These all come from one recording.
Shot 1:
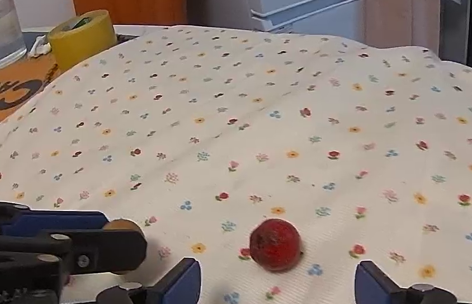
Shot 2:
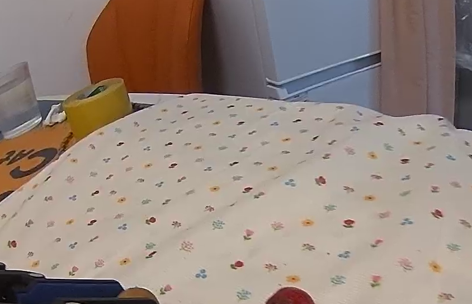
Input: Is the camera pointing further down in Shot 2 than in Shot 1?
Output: No
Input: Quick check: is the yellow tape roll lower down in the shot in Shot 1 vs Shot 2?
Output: No
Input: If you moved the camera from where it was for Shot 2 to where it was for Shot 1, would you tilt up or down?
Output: Down
